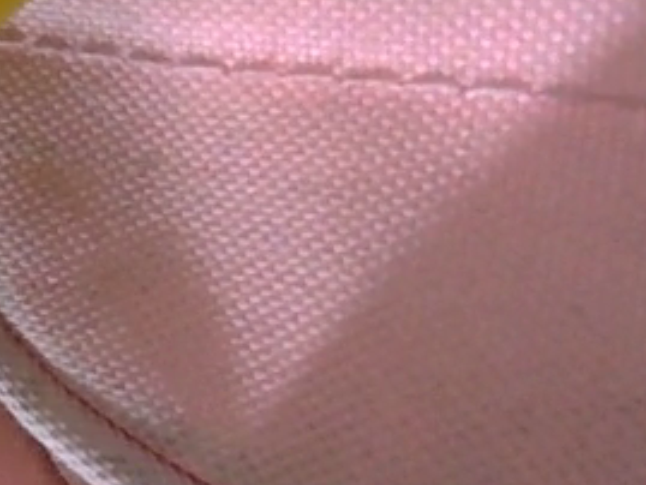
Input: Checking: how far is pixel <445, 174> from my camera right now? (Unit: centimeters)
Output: Estimated at 8.0 centimeters.
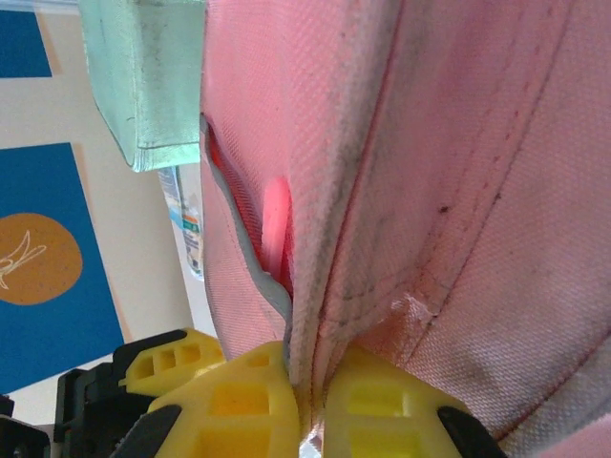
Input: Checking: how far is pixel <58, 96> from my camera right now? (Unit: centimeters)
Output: Estimated at 63.0 centimeters.
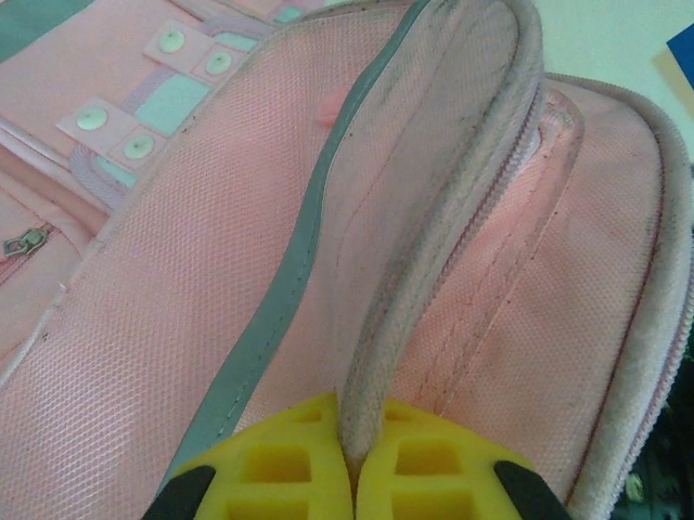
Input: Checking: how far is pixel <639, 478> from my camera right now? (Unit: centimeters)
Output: Estimated at 15.4 centimeters.
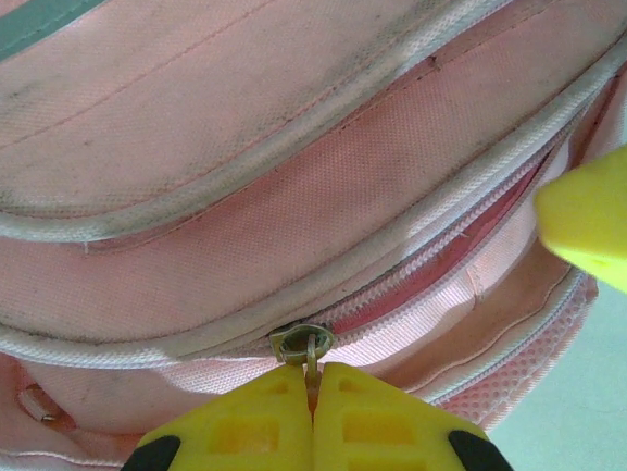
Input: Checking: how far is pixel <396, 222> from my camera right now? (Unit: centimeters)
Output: Estimated at 9.1 centimeters.
